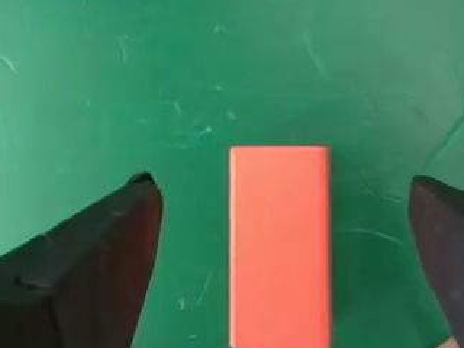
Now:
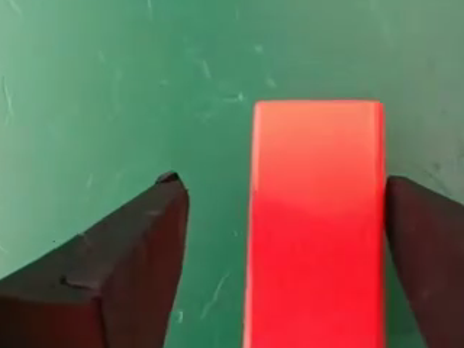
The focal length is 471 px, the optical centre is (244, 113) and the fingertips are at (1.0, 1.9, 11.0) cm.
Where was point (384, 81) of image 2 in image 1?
[326, 110]
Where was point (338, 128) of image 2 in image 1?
[296, 166]
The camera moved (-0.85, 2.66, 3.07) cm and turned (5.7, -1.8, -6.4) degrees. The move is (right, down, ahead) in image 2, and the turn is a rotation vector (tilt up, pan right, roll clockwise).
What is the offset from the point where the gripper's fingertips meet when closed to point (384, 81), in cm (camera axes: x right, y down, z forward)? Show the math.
Same point in image 1: (326, 110)
Lens distortion: small
Without the rotation = (326, 110) rotated by (-5.7, 1.8, 6.4) degrees = (339, 167)
Parallax in y = 167 - 81 = 86 px
Pixels from centre = 167 - 113 = 54 px
Depth = (focal length · move down - pixels from centre · move ahead) / parallax = (471 · 2.66 - 54 · 3.07) / 86 = (1252.86 - 165.78) / 86 = 1087.08 / 86 = 12.6 cm
Right of the camera = (x - centre x) · depth / focal length = (384 - 244) · 12.6 / 471 = 3.7 cm
Down from the camera = (y - centre y) · depth / focal length = (81 - 113) · 12.6 / 471 = -0.9 cm
Offset = (right, down, depth) - fingertips = (3.7, -0.9, 12.6) - (1.0, 1.9, 11.0) = (2.7, -2.8, 1.6) cm
Between the fingers? no
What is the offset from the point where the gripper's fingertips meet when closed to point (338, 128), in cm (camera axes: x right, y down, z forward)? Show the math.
Same point in image 1: (296, 166)
Lens distortion: small
Without the rotation = (296, 166) rotated by (-5.7, 1.8, 6.4) degrees = (303, 221)
Parallax in y = 221 - 128 = 93 px
Pixels from centre = 221 - 113 = 108 px
Depth = (focal length · move down - pixels from centre · move ahead) / parallax = (471 · 2.66 - 108 · 3.07) / 93 = (1252.86 - 331.56) / 93 = 921.3 / 93 = 9.9 cm
Right of the camera = (x - centre x) · depth / focal length = (338 - 244) · 9.9 / 471 = 2.0 cm
Down from the camera = (y - centre y) · depth / focal length = (128 - 113) · 9.9 / 471 = 0.3 cm
Offset = (right, down, depth) - fingertips = (2.0, 0.3, 9.9) - (1.0, 1.9, 11.0) = (1.0, -1.6, -1.1) cm
Between the fingers? no
